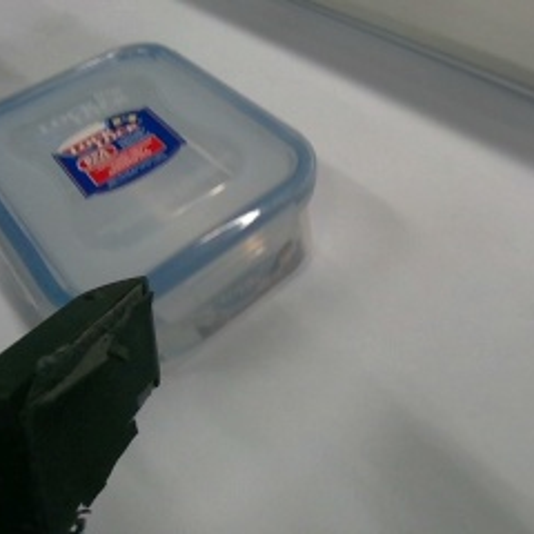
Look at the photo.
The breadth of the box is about 95mm.
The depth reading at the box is 151mm.
